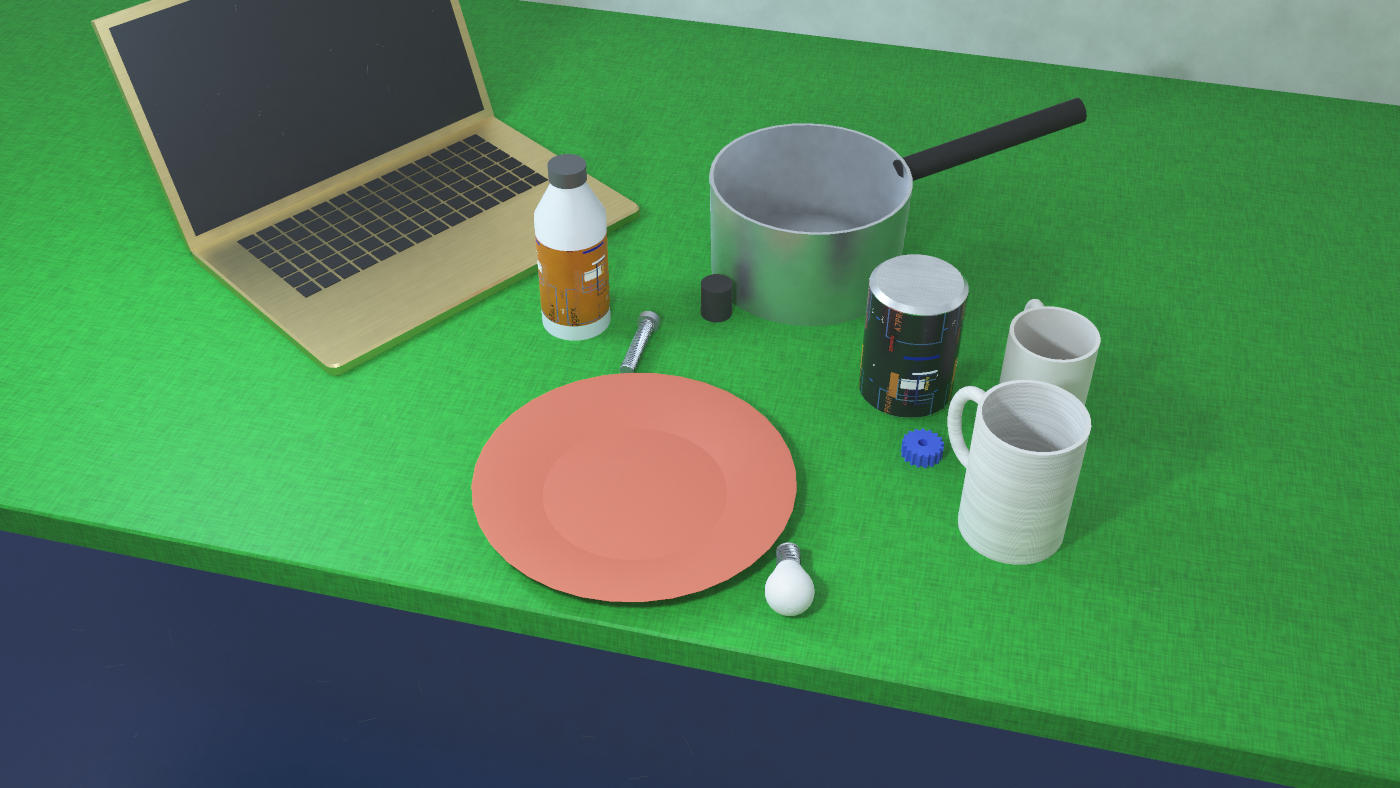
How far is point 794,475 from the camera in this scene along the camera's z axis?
3.470ft

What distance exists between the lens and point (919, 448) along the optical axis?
42.87 inches

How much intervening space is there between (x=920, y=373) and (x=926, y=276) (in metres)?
0.073

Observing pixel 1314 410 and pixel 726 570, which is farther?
pixel 1314 410

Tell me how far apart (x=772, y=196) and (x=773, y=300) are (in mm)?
152

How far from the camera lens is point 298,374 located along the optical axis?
1166 mm

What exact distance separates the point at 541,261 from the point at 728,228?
0.514 feet

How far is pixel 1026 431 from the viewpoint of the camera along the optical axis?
1031 millimetres

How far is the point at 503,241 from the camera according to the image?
1285 mm

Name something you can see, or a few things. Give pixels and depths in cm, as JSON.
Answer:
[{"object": "cylinder", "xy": [716, 298], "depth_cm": 120.3}, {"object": "can", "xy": [912, 335], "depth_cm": 107.1}]

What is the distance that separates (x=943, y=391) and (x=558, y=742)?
1.004m

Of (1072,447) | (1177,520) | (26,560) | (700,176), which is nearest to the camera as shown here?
(1072,447)

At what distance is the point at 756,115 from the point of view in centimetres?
147.4

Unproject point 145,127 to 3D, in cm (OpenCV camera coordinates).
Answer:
(-46.9, -22.5, 122.7)

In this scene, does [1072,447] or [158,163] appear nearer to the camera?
[1072,447]

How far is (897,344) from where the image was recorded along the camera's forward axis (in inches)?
42.57

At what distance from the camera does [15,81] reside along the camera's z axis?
59.64 inches

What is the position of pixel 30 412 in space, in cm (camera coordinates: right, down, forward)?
(-52.1, 1.4, 113.0)
